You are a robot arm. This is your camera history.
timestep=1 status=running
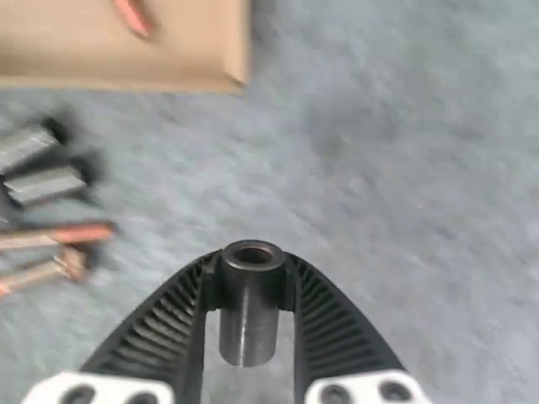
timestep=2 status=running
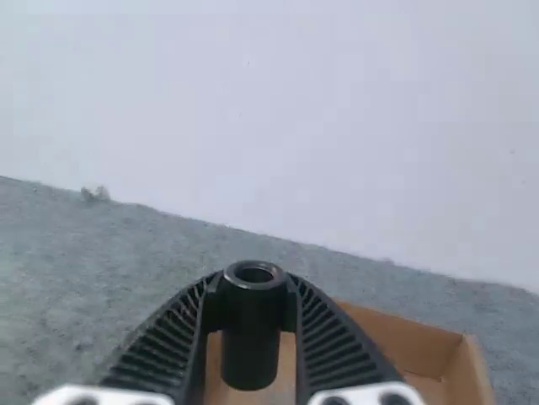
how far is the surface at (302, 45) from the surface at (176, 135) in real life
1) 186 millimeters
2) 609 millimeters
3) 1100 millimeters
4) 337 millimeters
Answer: 1) 186 millimeters
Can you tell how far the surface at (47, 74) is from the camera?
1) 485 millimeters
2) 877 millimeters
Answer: 1) 485 millimeters
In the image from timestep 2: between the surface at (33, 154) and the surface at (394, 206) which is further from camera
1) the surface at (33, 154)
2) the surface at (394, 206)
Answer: 1) the surface at (33, 154)
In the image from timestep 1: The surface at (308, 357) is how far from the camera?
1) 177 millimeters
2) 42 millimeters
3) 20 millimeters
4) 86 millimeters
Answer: 4) 86 millimeters
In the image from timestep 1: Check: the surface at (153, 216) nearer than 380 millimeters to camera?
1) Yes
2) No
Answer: 1) Yes
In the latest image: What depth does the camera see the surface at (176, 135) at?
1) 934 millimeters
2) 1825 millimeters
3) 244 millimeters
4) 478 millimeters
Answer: 4) 478 millimeters
